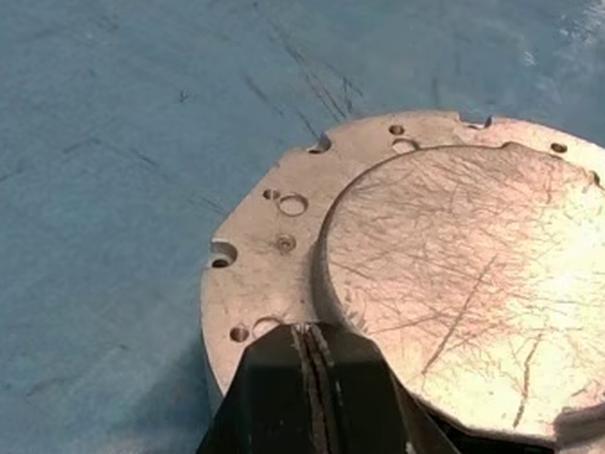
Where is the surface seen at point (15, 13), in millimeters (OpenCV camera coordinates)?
(-90, -67, 216)

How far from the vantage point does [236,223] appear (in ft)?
0.397

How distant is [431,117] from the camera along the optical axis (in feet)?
0.476

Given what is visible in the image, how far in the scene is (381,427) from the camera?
2.93 inches

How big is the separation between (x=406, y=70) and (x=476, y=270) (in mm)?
143

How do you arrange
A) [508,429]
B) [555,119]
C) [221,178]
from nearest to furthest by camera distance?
[508,429] → [221,178] → [555,119]

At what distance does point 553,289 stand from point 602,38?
21.4 centimetres

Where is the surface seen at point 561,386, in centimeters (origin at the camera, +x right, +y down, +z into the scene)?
(3.5, 2.2, 9.9)

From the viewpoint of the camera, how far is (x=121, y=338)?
14.0cm

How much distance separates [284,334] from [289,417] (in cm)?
2.2

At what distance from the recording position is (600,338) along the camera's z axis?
10.6 centimetres

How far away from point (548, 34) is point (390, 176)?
0.620ft

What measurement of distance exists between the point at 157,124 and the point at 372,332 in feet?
0.366

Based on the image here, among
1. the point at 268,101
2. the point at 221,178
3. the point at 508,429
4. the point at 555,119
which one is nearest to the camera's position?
the point at 508,429

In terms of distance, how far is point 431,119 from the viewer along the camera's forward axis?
0.145 metres

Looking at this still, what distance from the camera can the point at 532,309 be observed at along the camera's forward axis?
0.357 feet

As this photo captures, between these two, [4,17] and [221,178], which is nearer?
[221,178]

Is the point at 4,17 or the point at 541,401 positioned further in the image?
the point at 4,17

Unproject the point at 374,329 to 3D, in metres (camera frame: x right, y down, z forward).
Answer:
(0.010, 0.015, 0.102)

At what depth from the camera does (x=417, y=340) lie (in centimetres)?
10.2

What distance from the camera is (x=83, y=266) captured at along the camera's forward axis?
15.1 centimetres

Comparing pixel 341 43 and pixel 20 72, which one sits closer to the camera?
pixel 20 72

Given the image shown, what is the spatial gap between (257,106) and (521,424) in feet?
0.445
